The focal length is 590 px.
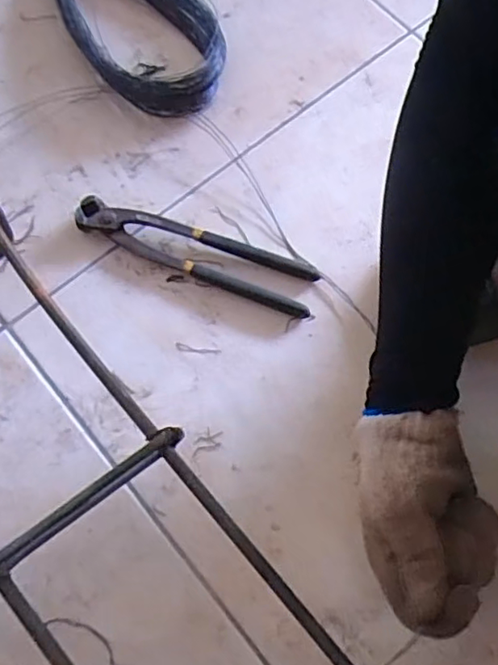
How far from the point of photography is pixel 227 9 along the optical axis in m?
0.596

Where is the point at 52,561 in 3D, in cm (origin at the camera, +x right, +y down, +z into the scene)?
(-14.5, 16.8, 45.9)

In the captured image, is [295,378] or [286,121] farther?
[286,121]

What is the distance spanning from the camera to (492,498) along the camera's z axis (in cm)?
47.1

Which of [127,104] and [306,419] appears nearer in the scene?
[306,419]

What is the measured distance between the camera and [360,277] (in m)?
0.522

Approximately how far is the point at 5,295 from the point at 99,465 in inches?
6.62

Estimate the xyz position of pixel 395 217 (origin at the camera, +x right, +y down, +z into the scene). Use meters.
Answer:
(0.098, -0.077, 0.389)

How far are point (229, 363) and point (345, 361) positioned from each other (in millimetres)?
98

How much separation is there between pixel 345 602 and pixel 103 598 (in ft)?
0.583

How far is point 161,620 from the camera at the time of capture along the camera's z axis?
0.449 meters

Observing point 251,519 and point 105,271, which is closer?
point 251,519

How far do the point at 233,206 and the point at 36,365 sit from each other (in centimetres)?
21.9

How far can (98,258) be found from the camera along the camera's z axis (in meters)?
0.525

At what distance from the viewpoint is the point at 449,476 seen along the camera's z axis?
37.9cm

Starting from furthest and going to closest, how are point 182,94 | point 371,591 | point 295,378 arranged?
point 182,94, point 295,378, point 371,591

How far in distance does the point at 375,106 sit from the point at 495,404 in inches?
12.25

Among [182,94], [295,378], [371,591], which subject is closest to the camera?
[371,591]

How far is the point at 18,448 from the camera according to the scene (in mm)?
485

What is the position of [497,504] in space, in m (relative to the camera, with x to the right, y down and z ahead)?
(0.197, 0.136, 0.470)

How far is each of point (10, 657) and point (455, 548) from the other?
0.318m

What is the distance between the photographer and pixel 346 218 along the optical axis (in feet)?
1.756

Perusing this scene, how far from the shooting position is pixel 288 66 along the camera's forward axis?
581 mm
